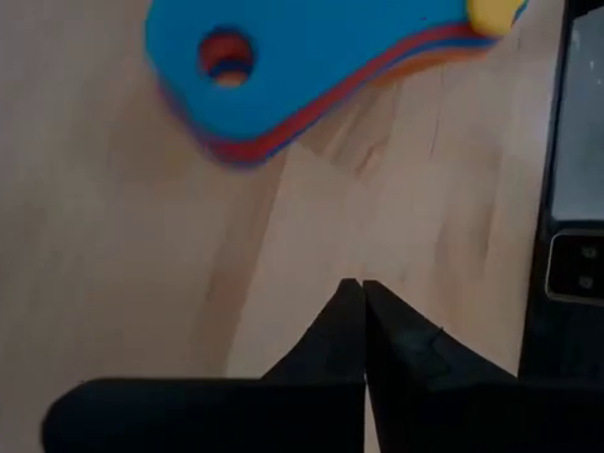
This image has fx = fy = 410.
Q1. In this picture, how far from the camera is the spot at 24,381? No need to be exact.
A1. About 4 inches.

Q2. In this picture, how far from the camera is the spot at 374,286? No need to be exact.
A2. About 4 inches.

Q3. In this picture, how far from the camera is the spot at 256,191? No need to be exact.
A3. About 5 inches.

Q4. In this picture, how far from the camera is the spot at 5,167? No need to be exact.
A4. About 4 inches.

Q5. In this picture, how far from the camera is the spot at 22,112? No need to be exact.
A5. About 4 inches.

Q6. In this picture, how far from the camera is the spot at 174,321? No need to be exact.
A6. About 5 inches.

